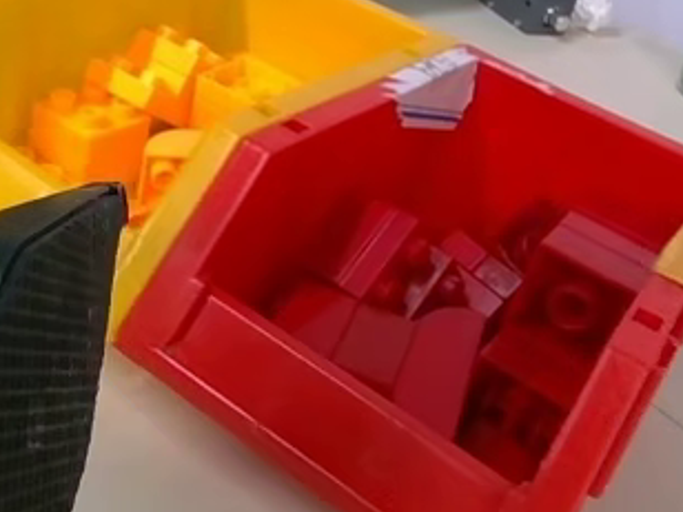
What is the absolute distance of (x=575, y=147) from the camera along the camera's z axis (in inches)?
12.26

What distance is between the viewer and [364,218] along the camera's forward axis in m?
0.273

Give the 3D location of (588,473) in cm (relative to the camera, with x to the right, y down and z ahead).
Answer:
(5.2, 4.6, 19.1)

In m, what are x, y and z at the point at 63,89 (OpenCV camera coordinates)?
(-0.098, -0.059, 0.306)

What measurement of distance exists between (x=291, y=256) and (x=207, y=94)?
0.089m

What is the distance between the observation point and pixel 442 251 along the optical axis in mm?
277

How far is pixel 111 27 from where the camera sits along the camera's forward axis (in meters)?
0.317

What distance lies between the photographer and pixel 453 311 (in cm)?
26.5

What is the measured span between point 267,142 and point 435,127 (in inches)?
3.78

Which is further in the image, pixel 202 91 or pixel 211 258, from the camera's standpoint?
pixel 202 91

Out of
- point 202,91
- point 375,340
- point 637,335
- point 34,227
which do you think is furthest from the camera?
point 202,91

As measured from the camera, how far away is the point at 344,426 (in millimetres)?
207

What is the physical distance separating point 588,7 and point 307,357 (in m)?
0.506

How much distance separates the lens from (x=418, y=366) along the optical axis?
0.244 meters

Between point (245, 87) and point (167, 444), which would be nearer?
point (167, 444)

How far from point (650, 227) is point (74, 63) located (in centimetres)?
21.2

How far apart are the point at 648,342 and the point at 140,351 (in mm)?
122

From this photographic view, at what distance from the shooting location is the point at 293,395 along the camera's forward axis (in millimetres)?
212

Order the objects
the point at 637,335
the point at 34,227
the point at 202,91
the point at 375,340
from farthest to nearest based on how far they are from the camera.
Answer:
the point at 202,91 > the point at 375,340 > the point at 637,335 > the point at 34,227

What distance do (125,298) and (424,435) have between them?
83 millimetres

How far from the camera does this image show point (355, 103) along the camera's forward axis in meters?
0.265

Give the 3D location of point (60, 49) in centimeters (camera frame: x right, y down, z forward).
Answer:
(-9.8, -7.2, 30.0)

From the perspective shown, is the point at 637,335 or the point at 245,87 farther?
the point at 245,87
